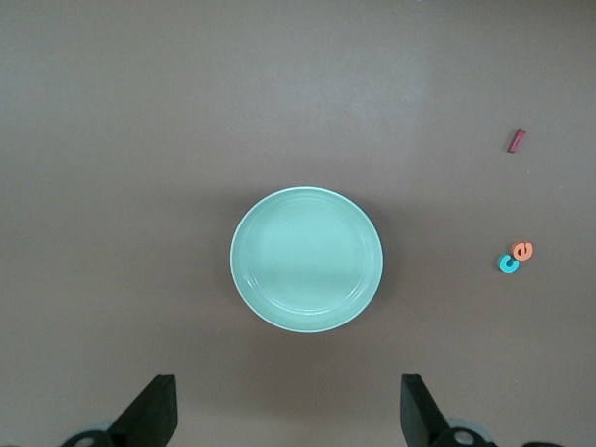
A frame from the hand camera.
Does the hand have to go higher or lower in its camera image to point at the pale mint-green round plate at 307,250? -> up
How far is the pale mint-green round plate at 307,250 beyond where the jaws currently end, along the gripper axis? No need to be exact. -> approximately 35 centimeters
